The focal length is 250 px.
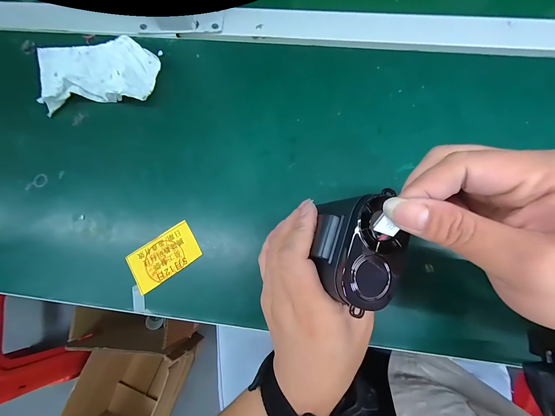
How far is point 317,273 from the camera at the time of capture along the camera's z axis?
15.3 cm

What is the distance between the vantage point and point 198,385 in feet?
2.927

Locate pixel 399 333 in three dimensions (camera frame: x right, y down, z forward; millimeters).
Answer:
(105, 108, 216)

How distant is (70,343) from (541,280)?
0.810 meters

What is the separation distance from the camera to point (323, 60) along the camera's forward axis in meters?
0.275

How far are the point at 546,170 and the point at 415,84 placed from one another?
19.4cm

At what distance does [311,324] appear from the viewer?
147 millimetres

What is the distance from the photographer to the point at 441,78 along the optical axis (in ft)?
0.833

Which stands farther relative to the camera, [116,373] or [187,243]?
[116,373]

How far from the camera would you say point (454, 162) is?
0.122 m

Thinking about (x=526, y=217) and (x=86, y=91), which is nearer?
(x=526, y=217)

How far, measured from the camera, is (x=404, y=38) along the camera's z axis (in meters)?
0.271

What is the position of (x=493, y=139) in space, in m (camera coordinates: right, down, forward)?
(0.208, -0.066, 0.243)

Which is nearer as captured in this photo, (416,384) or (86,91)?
(416,384)

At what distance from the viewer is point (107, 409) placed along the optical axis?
2.881 feet

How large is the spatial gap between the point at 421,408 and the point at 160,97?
0.370 meters

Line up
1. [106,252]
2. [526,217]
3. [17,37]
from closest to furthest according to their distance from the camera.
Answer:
[526,217] < [17,37] < [106,252]

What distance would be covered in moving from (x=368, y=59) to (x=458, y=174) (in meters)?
0.208

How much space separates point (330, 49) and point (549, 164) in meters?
0.239

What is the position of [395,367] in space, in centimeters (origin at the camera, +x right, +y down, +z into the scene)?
(12.2, 16.6, 26.1)

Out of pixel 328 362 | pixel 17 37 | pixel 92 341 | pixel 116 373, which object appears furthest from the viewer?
pixel 116 373

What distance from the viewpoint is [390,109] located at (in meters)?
0.257

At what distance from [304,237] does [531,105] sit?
281mm
